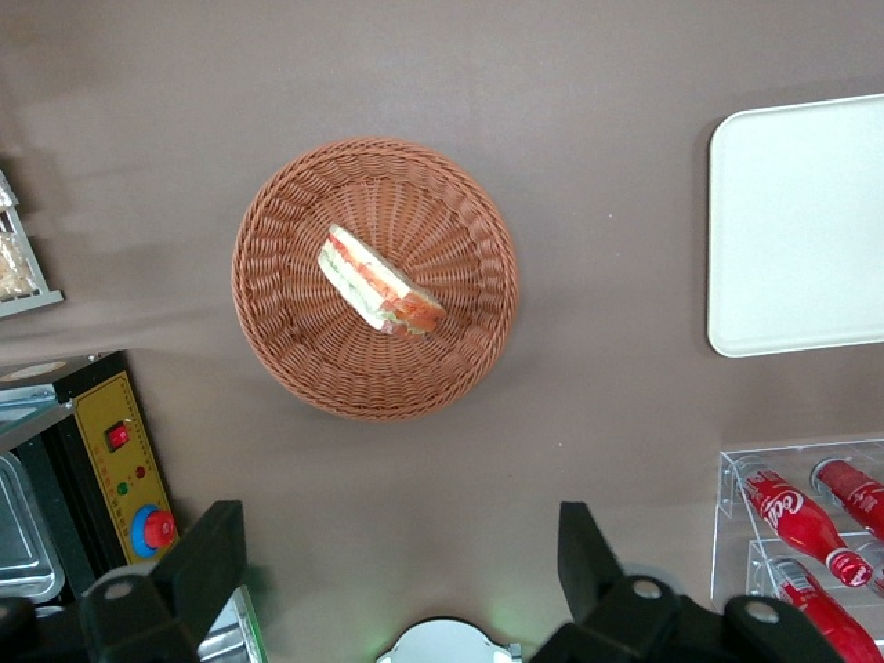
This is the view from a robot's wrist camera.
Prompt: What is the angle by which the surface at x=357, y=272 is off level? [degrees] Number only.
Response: 50

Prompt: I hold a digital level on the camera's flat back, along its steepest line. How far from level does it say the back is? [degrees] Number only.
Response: 15

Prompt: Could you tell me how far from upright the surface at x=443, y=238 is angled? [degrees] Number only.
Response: 89

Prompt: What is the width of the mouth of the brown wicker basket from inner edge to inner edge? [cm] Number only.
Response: 27

